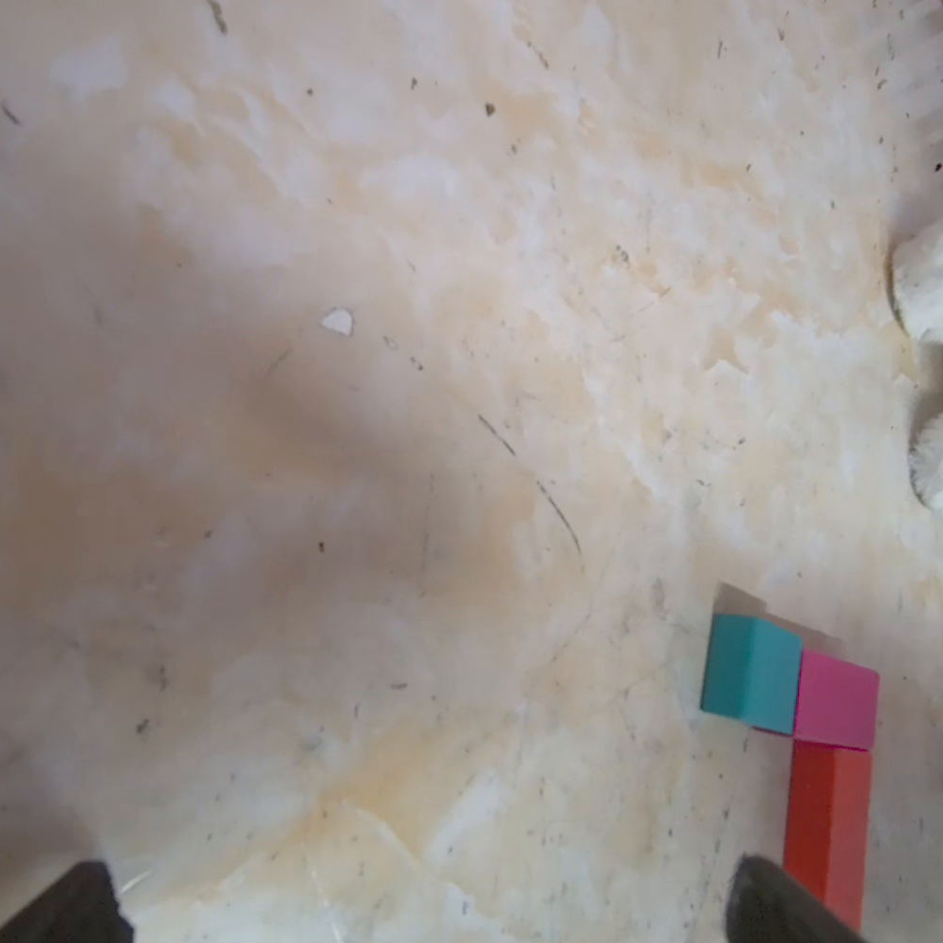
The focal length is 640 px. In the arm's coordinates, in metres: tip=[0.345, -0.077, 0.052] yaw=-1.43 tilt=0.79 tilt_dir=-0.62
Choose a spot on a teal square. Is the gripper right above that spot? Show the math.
Teal square: at (752, 663)
Going straight down, the gripper lands at: (302, 816)
Offset right in the picture ~ 0.140 m
Offset up in the picture ~ 0.020 m
Picture right, in the arm's axes = (cos(yaw), sin(yaw)) = (cos(-1.43), sin(-1.43)) = (0.140, -0.990)
Picture up, in the arm's axes = (-sin(yaw), cos(yaw)) = (0.990, 0.140)
Move = offset right * picture right + offset up * picture up = 0.140 * (0.140, -0.990) + 0.020 * (0.990, 0.140) = (0.039, -0.136) m
Target = tip + move = (0.345, -0.077) + (0.039, -0.136) = (0.384, -0.213) m
Length of the move = sqrt(0.039**2 + (-0.136)**2) = 0.141 m
Lined up (within 0.02 m)? 0.141 >= 0.02, so no
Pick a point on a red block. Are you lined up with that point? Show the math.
Red block: at (828, 785)
Going straight down, the gripper lands at: (302, 816)
Offset right in the picture ~ 0.193 m
Offset up in the picture ~ -0.024 m, ignoring height (the point only appears above the landing spot because of the viewpoint)
Picture right, in the arm's axes = (cos(yaw), sin(yaw)) = (cos(-1.43), sin(-1.43)) = (0.140, -0.990)
Picture up, in the arm's axes = (-sin(yaw), cos(yaw)) = (0.990, 0.140)
Move = offset right * picture right + offset up * picture up = 0.193 * (0.140, -0.990) + (-0.024) * (0.990, 0.140) = (0.003, -0.194) m
Target = tip + move = (0.345, -0.077) + (0.003, -0.194) = (0.348, -0.271) m
Length of the move = sqrt(0.003**2 + (-0.194)**2) = 0.194 m
Lined up (within 0.02 m)? 0.194 >= 0.02, so no
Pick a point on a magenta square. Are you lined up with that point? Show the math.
Magenta square: at (835, 714)
Going straight down, the gripper lands at: (302, 816)
Offset right in the picture ~ 0.193 m
Offset up in the picture ~ -0.001 m
Picture right, in the arm's axes = (cos(yaw), sin(yaw)) = (cos(-1.43), sin(-1.43)) = (0.140, -0.990)
Picture up, in the arm's axes = (-sin(yaw), cos(yaw)) = (0.990, 0.140)
Move = offset right * picture right + offset up * picture up = 0.193 * (0.140, -0.990) + (-0.001) * (0.990, 0.140) = (0.026, -0.191) m
Target = tip + move = (0.345, -0.077) + (0.026, -0.191) = (0.371, -0.268) m
Length of the move = sqrt(0.026**2 + (-0.191)**2) = 0.193 m
Lined up (within 0.02 m)? 0.193 >= 0.02, so no
